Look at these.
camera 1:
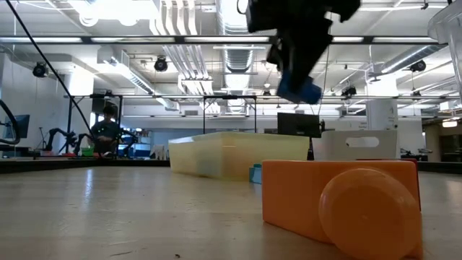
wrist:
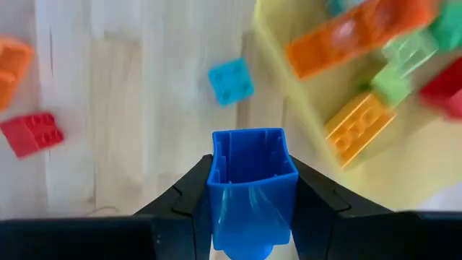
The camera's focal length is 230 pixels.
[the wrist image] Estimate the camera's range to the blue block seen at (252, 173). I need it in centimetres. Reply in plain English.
From where the picture was taken, the blue block seen at (252, 173) is about 10.8 centimetres away.

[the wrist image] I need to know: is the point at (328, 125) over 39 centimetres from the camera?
no

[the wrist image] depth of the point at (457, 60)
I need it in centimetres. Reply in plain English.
The depth of the point at (457, 60) is 21.1 centimetres.

